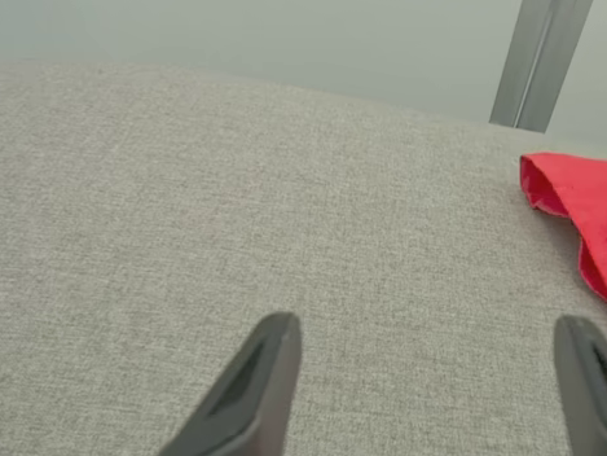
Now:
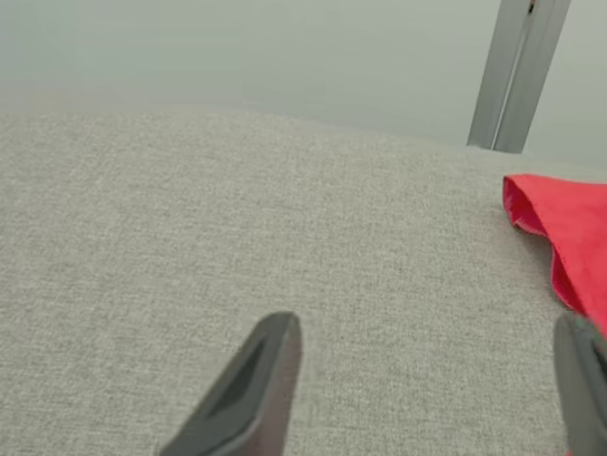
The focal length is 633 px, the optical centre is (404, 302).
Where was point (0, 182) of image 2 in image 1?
[12, 147]
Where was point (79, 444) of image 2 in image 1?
[90, 424]
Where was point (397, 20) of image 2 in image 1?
out of view
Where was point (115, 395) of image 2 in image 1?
[129, 373]
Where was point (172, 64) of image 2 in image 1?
[190, 34]
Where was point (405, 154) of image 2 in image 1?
[431, 130]
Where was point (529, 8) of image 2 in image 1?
out of view
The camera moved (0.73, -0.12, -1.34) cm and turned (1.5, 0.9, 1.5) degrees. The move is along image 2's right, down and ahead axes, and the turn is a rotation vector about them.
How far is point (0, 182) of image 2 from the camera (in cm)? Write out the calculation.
In image 1: (12, 147)
Lens distortion: small
Corrected for the turn = (12, 147) rotated by (-1.5, -0.9, -1.5) degrees = (-3, 173)
Parallax in y = 173 - 182 = -9 px, too small to triangulate
Depth ≈ 32.6 cm
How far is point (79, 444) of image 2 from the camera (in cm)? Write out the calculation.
In image 1: (90, 424)
Lens distortion: small
Corrected for the turn = (90, 424) rotated by (-1.5, -0.9, -1.5) degrees = (79, 451)
Parallax in y = 451 - 444 = 7 px, too small to triangulate
Depth ≈ 21.0 cm
